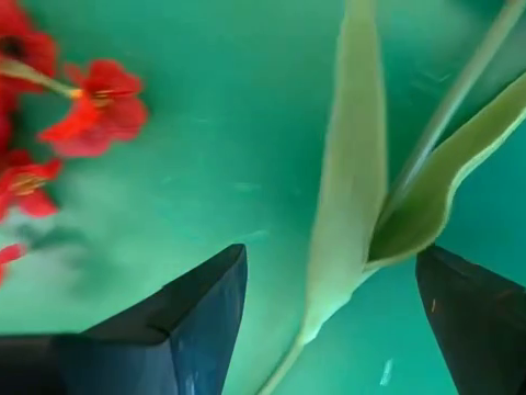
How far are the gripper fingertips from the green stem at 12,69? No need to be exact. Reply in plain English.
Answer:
The green stem at 12,69 is 12 cm away.
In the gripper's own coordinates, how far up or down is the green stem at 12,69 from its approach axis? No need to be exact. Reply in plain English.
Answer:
For the arm to point straight at the green stem at 12,69, its up/down shift in the end effector's frame is 5 cm up.
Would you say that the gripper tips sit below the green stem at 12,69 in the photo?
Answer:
Yes.
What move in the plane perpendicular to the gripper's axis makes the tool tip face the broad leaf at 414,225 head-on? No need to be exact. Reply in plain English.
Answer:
Approximately 2 cm to the right and 1 cm up.
